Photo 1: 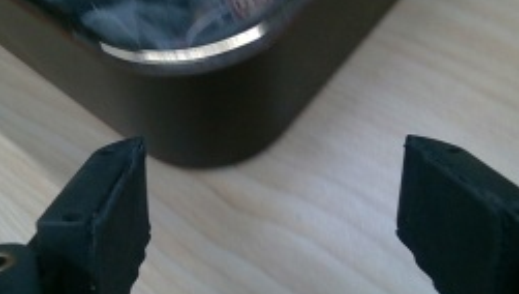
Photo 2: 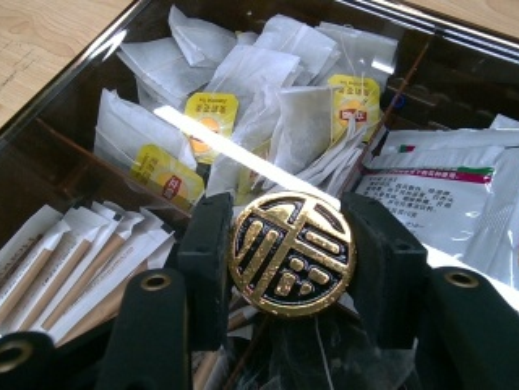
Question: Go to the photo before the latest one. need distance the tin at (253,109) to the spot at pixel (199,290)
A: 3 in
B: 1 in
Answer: A

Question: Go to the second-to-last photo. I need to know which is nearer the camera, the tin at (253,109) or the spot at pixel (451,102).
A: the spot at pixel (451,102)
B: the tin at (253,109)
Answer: B

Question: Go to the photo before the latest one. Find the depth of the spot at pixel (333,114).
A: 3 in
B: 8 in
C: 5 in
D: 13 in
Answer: B

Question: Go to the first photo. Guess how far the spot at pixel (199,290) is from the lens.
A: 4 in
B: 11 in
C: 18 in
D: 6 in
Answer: D

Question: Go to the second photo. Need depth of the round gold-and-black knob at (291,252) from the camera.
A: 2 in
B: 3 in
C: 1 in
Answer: B

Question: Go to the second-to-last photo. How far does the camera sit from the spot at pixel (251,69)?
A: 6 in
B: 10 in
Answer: A

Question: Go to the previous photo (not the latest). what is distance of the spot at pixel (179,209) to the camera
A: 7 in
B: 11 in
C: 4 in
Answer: A

